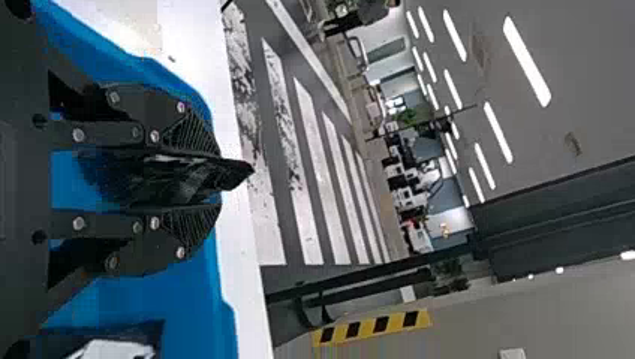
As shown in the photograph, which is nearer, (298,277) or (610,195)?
(610,195)

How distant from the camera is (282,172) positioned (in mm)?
2645

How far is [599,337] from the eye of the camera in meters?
1.670

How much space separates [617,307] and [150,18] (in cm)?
233.5

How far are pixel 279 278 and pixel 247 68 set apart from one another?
1680 millimetres

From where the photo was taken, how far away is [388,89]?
8.544 m

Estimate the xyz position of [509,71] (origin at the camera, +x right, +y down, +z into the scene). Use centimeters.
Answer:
(271.9, -155.6, 468.4)

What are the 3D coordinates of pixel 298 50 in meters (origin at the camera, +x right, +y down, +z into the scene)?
(-0.336, -1.810, 4.583)

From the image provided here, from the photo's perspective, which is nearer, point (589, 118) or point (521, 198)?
point (521, 198)

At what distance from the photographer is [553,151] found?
4.175 meters

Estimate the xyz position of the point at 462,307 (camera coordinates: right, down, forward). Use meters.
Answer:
(0.835, 0.777, 1.936)

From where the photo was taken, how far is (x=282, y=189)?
2546mm

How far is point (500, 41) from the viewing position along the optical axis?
4640 millimetres

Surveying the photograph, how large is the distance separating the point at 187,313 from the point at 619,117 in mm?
3703

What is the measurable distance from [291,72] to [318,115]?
2.583 feet

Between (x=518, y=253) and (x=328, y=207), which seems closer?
(x=518, y=253)

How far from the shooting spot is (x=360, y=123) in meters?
7.268

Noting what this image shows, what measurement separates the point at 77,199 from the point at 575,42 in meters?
3.979

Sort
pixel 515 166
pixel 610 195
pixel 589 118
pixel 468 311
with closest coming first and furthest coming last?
1. pixel 610 195
2. pixel 468 311
3. pixel 589 118
4. pixel 515 166

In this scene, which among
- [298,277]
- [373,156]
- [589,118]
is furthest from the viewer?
[373,156]

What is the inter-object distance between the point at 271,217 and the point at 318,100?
2.820 m

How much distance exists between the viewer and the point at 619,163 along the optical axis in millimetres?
1304

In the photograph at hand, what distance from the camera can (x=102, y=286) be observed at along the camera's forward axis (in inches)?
10.13
